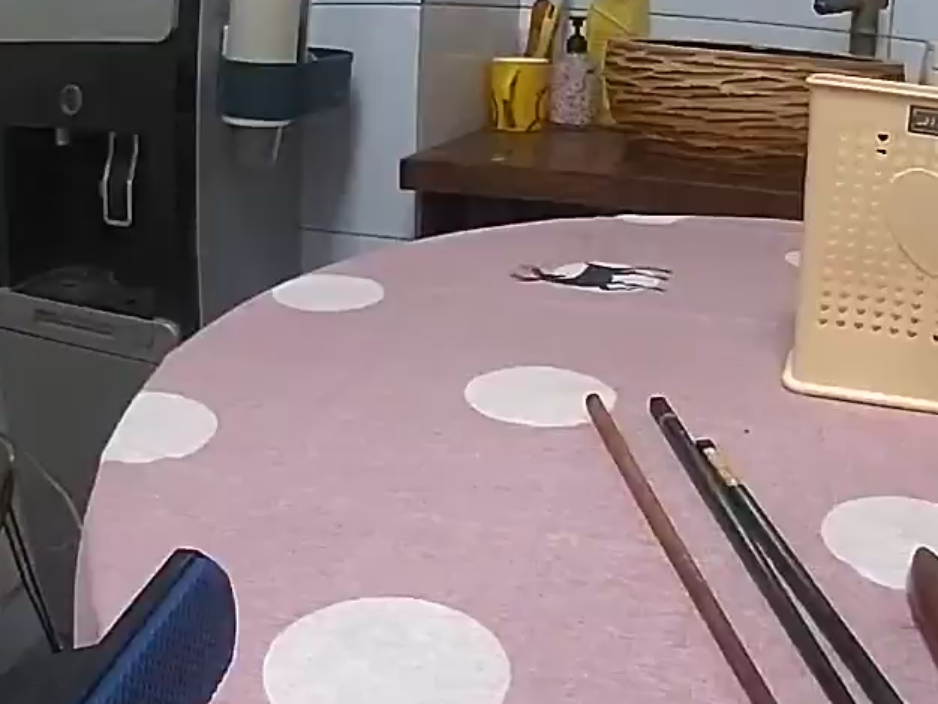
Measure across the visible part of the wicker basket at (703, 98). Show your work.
True span ~ 12.7 cm
Edges: (747, 158), (755, 47)
Span in the image = sqrt((755 - 747)**2 + (158 - 47)**2) = 111 px
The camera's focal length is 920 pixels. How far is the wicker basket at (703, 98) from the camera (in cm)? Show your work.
Depth = focal length * true span / span in the image = 920 * 12.7 / 111 = 105.3 cm
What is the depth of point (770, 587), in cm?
28.8
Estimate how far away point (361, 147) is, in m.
1.142
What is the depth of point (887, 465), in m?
0.381
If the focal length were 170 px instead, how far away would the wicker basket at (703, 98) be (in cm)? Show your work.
Depth = focal length * true span / span in the image = 170 * 12.7 / 111 = 19.5 cm
